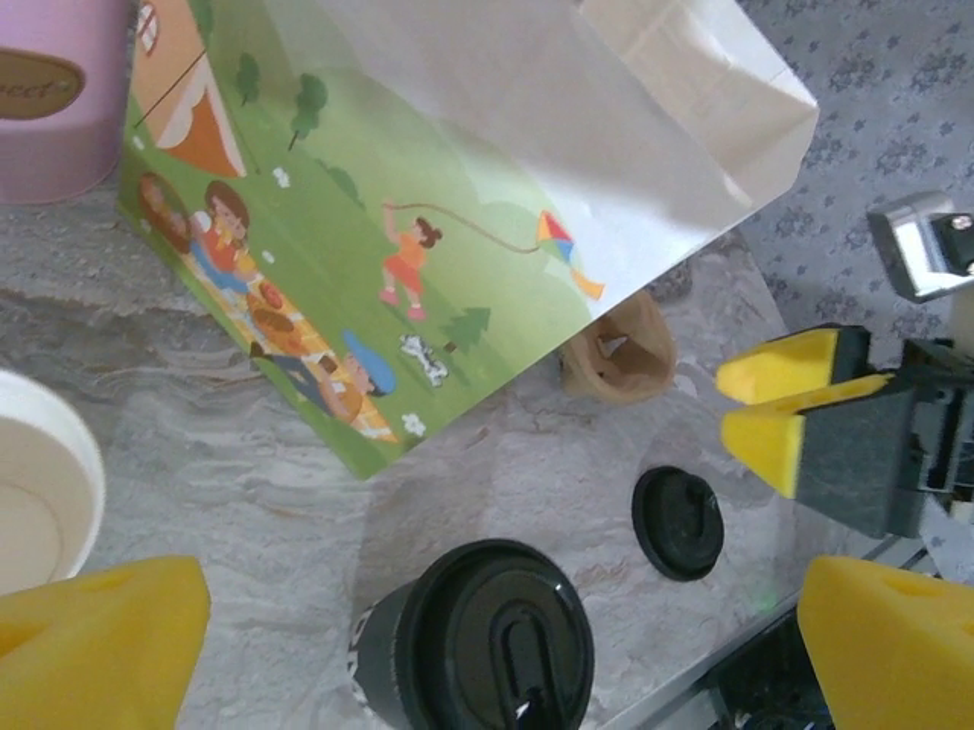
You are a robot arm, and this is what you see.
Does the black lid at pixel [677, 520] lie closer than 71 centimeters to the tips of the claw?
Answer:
Yes
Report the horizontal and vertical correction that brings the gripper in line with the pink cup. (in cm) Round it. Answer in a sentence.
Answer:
That's 18 centimeters to the left and 9 centimeters up.
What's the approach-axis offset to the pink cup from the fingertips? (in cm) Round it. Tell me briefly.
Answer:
20 centimeters ahead.
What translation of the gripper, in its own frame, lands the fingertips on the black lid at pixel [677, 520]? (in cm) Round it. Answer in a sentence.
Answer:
The TCP reaches the black lid at pixel [677, 520] after a tool-frame translation of 13 centimeters to the right, 23 centimeters down and 29 centimeters forward.
